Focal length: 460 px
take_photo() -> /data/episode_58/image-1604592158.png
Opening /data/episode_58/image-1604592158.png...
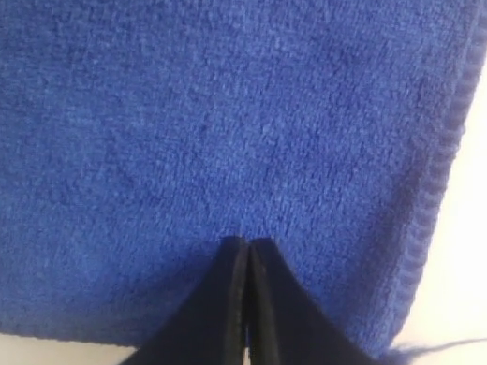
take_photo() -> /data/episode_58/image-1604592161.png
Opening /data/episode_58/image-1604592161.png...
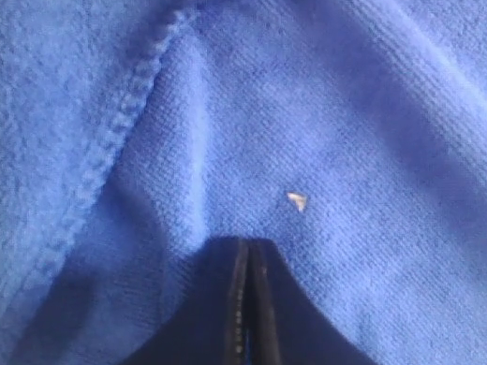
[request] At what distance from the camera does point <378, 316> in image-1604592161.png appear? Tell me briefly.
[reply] It's roughly 12.6cm from the lens.
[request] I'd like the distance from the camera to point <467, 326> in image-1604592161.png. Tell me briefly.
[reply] It's roughly 13.1cm from the lens.
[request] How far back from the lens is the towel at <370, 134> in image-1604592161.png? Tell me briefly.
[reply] That's 11.8cm.
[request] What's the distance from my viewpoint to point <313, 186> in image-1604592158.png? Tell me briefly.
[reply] Roughly 12.5cm from the viewpoint.
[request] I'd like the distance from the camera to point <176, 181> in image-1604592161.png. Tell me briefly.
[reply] 10.8cm, roughly.
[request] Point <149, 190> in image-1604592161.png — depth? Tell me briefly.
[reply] Estimated at 10.7cm.
